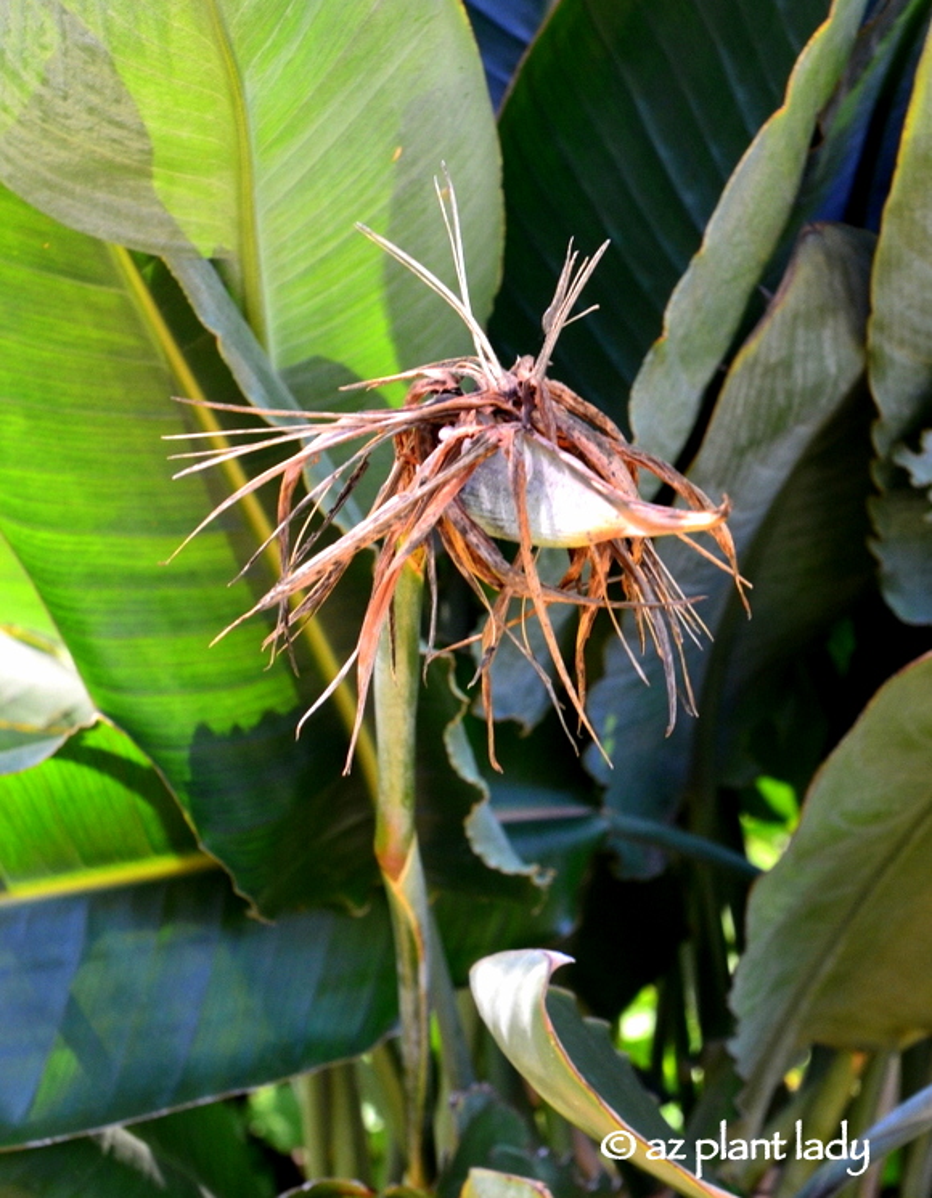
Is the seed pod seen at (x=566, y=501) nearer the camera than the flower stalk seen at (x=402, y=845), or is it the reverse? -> The seed pod, by the look of it.
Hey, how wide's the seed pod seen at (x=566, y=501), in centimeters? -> Roughly 3.5 cm.
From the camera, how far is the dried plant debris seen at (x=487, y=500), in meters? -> Looks like 0.684 m.
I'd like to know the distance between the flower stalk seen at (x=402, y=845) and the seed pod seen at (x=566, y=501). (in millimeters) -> 298 mm or so.
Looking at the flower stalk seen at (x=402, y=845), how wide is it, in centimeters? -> Just about 2.1 cm.
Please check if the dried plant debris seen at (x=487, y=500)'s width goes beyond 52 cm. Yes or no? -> No
